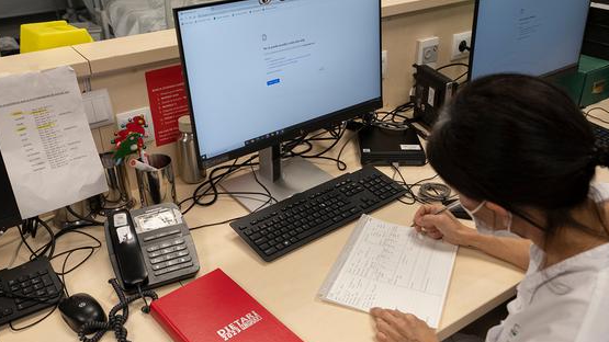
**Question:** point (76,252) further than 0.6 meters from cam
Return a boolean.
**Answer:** True

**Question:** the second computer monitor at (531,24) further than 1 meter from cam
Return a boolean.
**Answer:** True

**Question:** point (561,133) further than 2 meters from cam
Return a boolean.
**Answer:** False

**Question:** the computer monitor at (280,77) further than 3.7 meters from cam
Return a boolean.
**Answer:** False

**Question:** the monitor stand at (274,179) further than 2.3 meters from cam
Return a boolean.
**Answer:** False

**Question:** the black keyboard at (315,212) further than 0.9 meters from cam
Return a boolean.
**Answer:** True

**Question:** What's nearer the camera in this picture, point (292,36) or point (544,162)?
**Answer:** Point (544,162)

